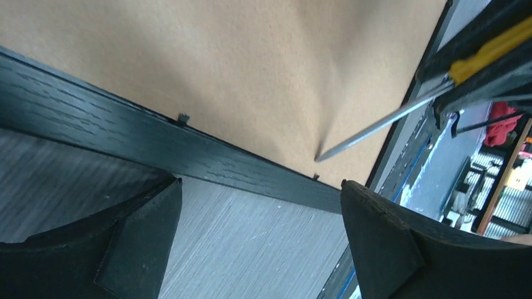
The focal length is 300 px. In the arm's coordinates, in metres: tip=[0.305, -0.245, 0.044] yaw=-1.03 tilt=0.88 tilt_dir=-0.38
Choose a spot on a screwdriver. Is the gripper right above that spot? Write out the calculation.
Screwdriver: at (464, 68)
Spot straight below the gripper: (250, 178)
Error right in the image ≈ 0.089 m
Error up in the image ≈ 0.054 m
Image right, in the arm's axes = (cos(yaw), sin(yaw)) = (cos(-1.03), sin(-1.03)) = (0.515, -0.857)
Image up, in the arm's axes = (-sin(yaw), cos(yaw)) = (0.857, 0.515)
Move = error right * image right + error up * image up = 0.089 * (0.515, -0.857) + 0.054 * (0.857, 0.515) = (0.092, -0.048) m
New position = tip + move = (0.305, -0.245) + (0.092, -0.048) = (0.397, -0.293) m
Distance to move = sqrt(0.092^2 + (-0.048)^2) = 0.104 m
Lined up (within 0.02 m)? 0.104 >= 0.02, so no
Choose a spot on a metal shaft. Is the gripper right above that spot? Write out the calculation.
Metal shaft: at (403, 110)
Spot straight below the gripper: (250, 178)
Error right in the image ≈ 0.083 m
Error up in the image ≈ 0.028 m
Image right, in the arm's axes = (cos(yaw), sin(yaw)) = (cos(-1.03), sin(-1.03)) = (0.515, -0.857)
Image up, in the arm's axes = (-sin(yaw), cos(yaw)) = (0.857, 0.515)
Move = error right * image right + error up * image up = 0.083 * (0.515, -0.857) + 0.028 * (0.857, 0.515) = (0.067, -0.057) m
New position = tip + move = (0.305, -0.245) + (0.067, -0.057) = (0.372, -0.302) m
Distance to move = sqrt(0.067^2 + (-0.057)^2) = 0.088 m
Lined up (within 0.02 m)? 0.088 >= 0.02, so no
